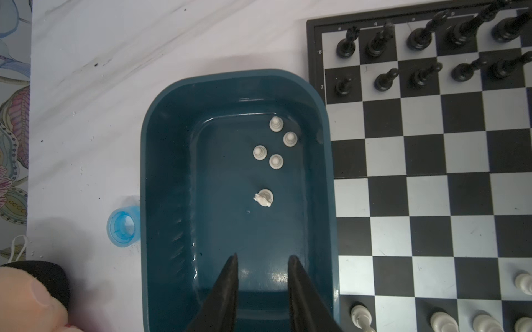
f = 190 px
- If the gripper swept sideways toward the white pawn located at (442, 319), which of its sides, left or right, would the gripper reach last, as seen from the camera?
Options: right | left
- right
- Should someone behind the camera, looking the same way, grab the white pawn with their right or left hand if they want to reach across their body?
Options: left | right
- left
